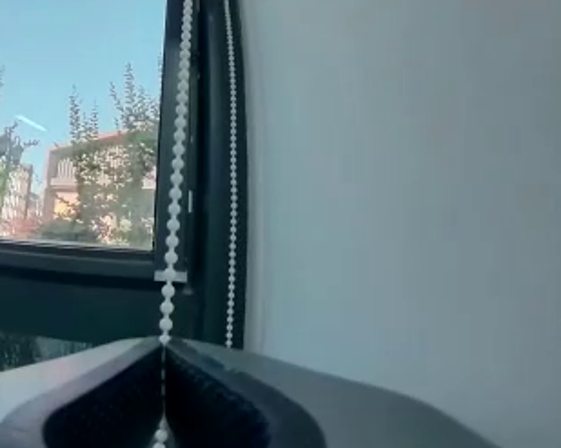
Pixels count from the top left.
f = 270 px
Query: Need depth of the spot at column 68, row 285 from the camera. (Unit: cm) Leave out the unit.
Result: 21.3
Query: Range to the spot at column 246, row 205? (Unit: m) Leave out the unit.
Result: 0.255
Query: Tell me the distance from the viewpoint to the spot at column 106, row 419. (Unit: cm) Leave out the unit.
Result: 5.7
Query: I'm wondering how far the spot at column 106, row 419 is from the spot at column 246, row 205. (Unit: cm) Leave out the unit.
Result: 21.1
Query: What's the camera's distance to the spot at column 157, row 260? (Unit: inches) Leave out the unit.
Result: 9.6
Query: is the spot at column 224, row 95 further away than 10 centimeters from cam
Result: Yes
